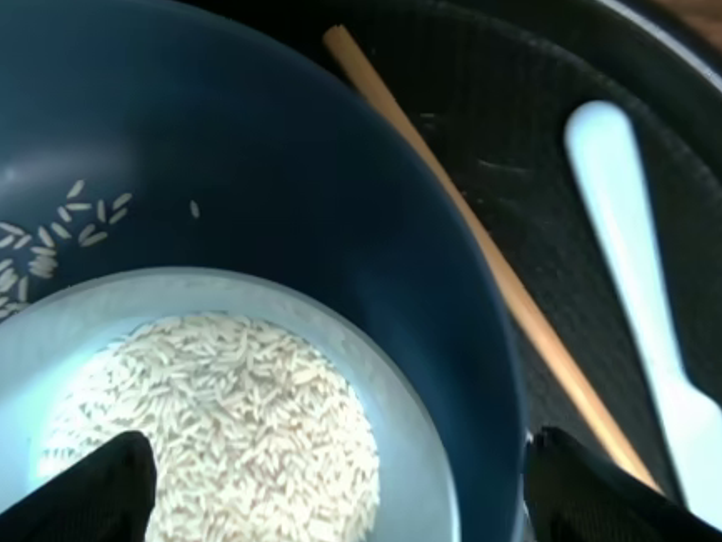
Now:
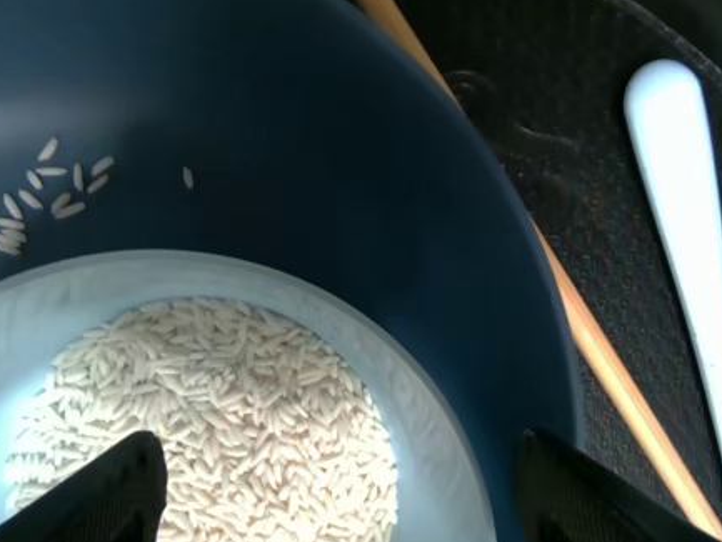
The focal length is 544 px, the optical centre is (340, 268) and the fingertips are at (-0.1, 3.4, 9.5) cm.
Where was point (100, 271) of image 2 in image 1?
[120, 289]
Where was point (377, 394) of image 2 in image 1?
[360, 390]
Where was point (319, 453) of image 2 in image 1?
[311, 442]
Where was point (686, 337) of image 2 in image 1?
[629, 339]
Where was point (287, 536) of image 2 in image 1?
[285, 516]
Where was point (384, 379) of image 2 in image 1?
[365, 377]
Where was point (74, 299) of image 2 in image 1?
[98, 314]
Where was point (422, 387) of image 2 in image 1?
[397, 384]
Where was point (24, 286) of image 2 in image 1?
[55, 304]
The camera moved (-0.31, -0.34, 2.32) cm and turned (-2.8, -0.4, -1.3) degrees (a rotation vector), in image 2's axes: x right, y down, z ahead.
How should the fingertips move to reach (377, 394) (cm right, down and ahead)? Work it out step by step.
In image 1: (360, 390)
Lens distortion: small
With the camera's turn undone = (360, 390) rotated by (2.8, 0.4, 1.3) degrees = (361, 363)
Disparity in y = 363 − 394 = -31 px
Pixels from centre = 363 − 268 = 95 px
Depth = (focal length × move down − pixels from centre × move ahead) / disparity = (544 × (-0.34) − 95 × 2.32) / (-31) = (-184.96 − 220.4) / (-31) = -405.36 / (-31) = 13.1 cm
Right of the camera = (x − centre x) × depth / focal length = (377 − 340) × 13.1 / 544 = 0.9 cm
Down from the camera = (y − centre y) × depth / focal length = (394 − 268) × 13.1 / 544 = 3.0 cm
From the fingertips = (right, down, depth) − fingertips = (0.9, 3.0, 13.1) − (-0.1, 3.4, 9.5) = (1.0, -0.4, 3.6) cm
Between the fingers? no
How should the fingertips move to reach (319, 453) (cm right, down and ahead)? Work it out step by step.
In image 1: (311, 442)
Lens distortion: small
With the camera's turn undone = (311, 442) rotated by (2.8, 0.4, 1.3) degrees = (312, 412)
Disparity in y = 412 − 453 = -41 px
Pixels from centre = 412 − 268 = 144 px
Depth = (focal length × move down − pixels from centre × move ahead) / disparity = (544 × (-0.34) − 144 × 2.32) / (-41) = (-184.96 − 334.08) / (-41) = -519.04 / (-41) = 12.7 cm
Right of the camera = (x − centre x) × depth / focal length = (319 − 340) × 12.7 / 544 = -0.5 cm
Down from the camera = (y − centre y) × depth / focal length = (453 − 268) × 12.7 / 544 = 4.3 cm
From the fingertips = (right, down, depth) − fingertips = (-0.5, 4.3, 12.7) − (-0.1, 3.4, 9.5) = (-0.4, 0.9, 3.2) cm
Between the fingers? no
